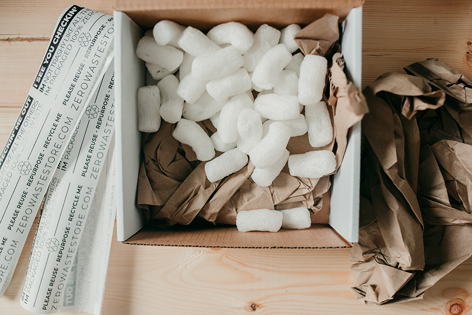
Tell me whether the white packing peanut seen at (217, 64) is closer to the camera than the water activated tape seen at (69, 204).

yep

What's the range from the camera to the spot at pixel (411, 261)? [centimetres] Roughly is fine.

39 cm

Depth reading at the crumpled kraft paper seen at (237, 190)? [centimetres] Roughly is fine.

44 cm

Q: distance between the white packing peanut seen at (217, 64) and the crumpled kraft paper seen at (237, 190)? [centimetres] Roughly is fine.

14 cm

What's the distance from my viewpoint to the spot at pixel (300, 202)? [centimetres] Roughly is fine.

44 cm

